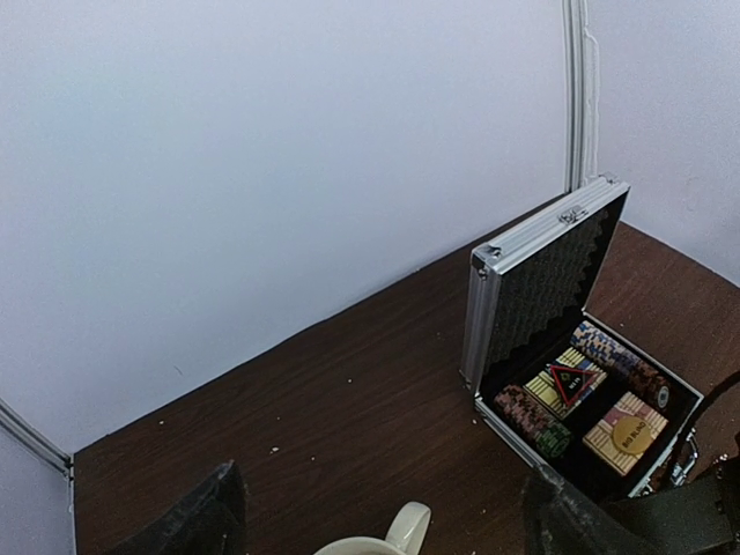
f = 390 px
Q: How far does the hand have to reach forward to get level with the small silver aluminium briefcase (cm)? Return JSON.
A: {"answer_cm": 21.2}
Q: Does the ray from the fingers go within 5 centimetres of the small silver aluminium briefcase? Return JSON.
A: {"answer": false}
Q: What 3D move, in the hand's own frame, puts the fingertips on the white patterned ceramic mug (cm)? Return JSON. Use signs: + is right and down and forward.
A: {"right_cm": 1.8, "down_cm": 18.0, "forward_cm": 9.1}
